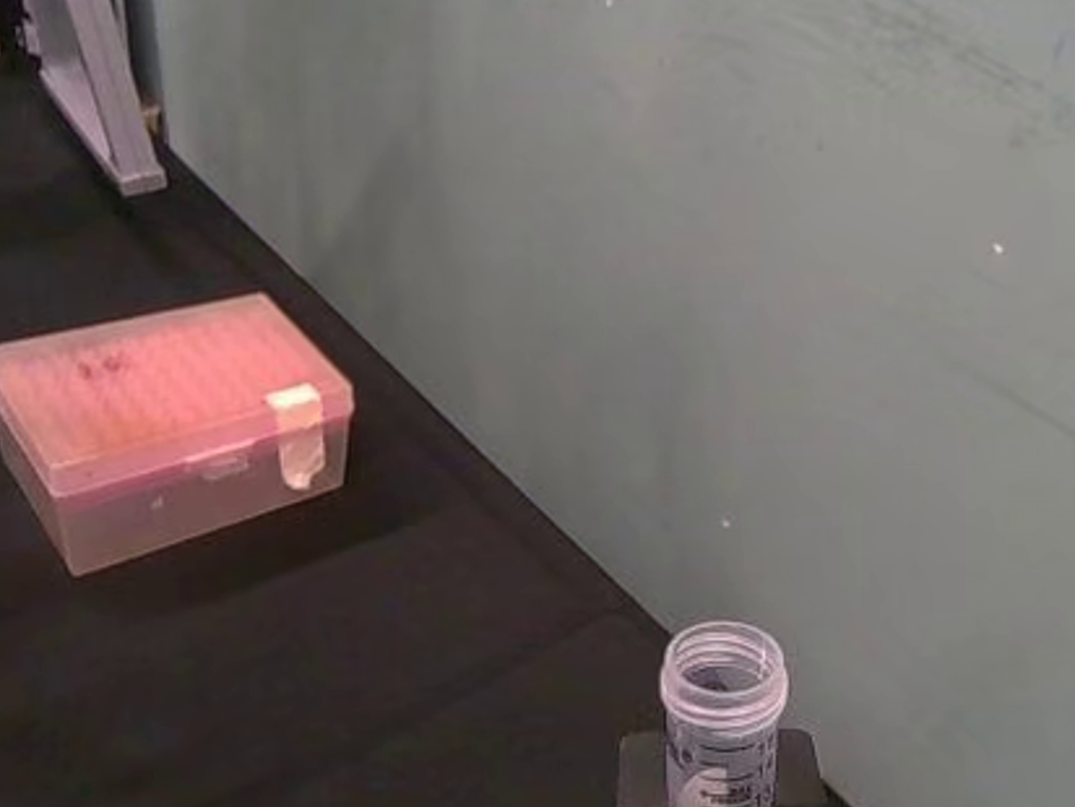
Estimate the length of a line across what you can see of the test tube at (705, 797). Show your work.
Physical size ≈ 1.5 cm
Edge pixels: (670, 797), (771, 797)
Size in the image = 771 - 670 = 101 px
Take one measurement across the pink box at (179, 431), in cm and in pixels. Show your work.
Physical size ≈ 9.3 cm
Edge pixels: (142, 318), (213, 530)
Size in the image = sqrt((213 - 142)^2 + (530 - 318)^2) = 224 px
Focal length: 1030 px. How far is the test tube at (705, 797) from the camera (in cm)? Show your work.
Depth = focal length * physical size / size in the image = 1030 * 1.5 / 101 = 15.3 cm
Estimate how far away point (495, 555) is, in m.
0.438
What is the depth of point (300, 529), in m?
0.426
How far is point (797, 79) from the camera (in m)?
0.740
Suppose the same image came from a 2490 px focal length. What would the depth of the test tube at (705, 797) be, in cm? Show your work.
Depth = focal length * physical size / size in the image = 2490 * 1.5 / 101 = 37.0 cm
